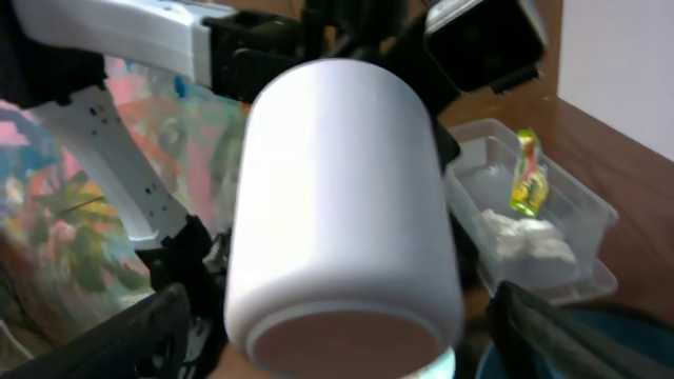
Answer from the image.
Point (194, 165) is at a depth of 1024 mm.
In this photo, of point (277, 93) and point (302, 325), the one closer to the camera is point (302, 325).
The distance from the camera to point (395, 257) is 72 mm.
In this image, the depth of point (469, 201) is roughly 507 mm.
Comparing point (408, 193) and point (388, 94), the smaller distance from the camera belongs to point (408, 193).
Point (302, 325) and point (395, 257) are 25 mm apart.
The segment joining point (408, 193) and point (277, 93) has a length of 56 mm.
